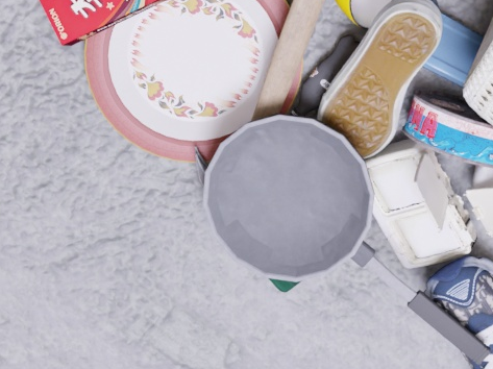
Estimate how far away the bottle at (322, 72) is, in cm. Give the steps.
Endpoints: (353, 27), (299, 116)
True size ≈ 11.4 cm
Size in pixels = √((353 - 299)² + (116 - 27)²) = 104 px
Focal length ≈ 960 px
Distance = focal length · true size / size in pixels = 960 · 11.4 / 104 = 105.2 cm
